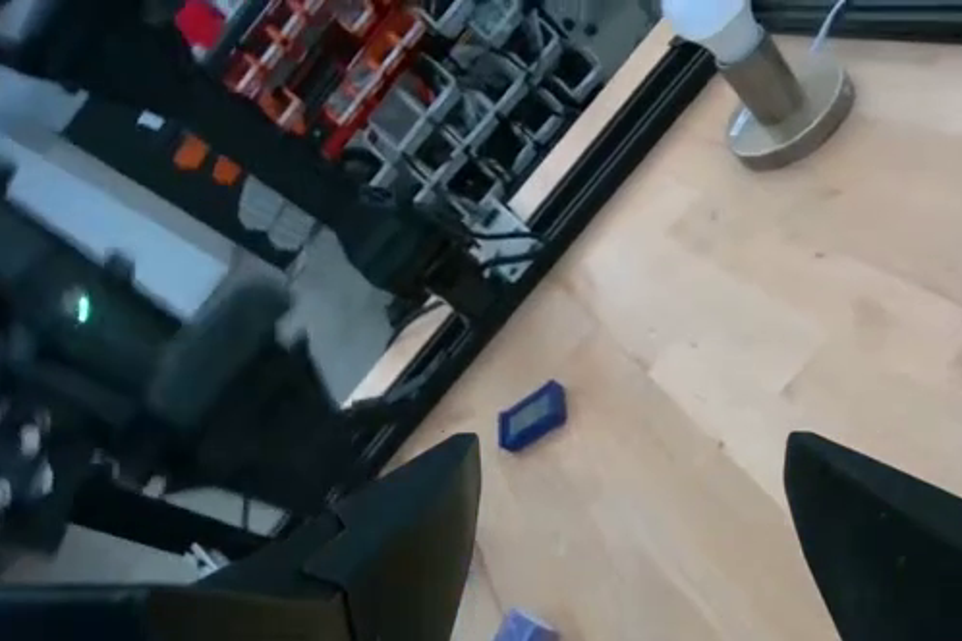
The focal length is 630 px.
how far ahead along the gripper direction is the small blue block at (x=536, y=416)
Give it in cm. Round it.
Approximately 35 centimetres.
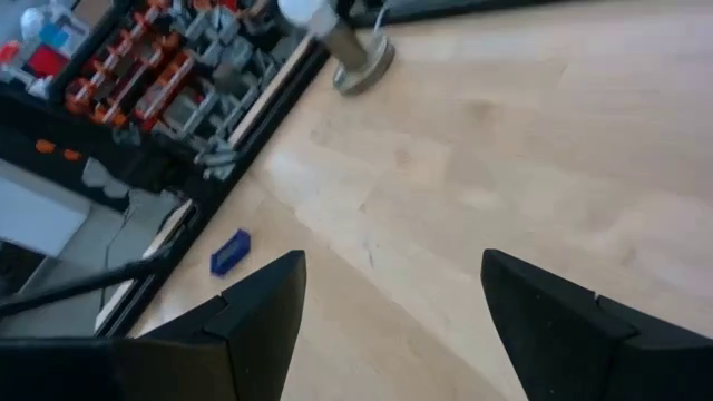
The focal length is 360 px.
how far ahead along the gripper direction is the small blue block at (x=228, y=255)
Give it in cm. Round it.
Approximately 31 centimetres.
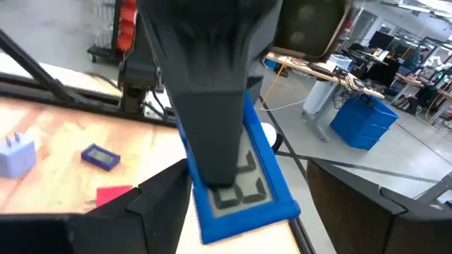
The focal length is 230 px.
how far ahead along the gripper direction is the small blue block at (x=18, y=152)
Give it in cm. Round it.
Approximately 22 centimetres.
